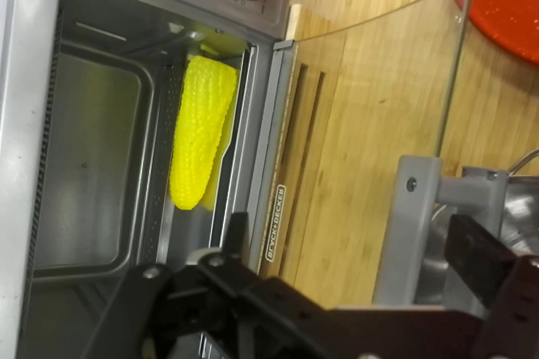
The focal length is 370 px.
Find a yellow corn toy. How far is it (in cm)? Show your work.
Position in the image: (202, 132)
Edges: (187, 209), (215, 60)
Span in the image = √((215 − 187)² + (209 − 60)²) = 152 px
Real span ≈ 15.7 cm
Depth = focal length × real span / span in the image = 370 × 15.7 / 152 = 38.2 cm
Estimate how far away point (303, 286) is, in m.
0.35
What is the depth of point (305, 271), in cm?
34.8
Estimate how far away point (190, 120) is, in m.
0.36
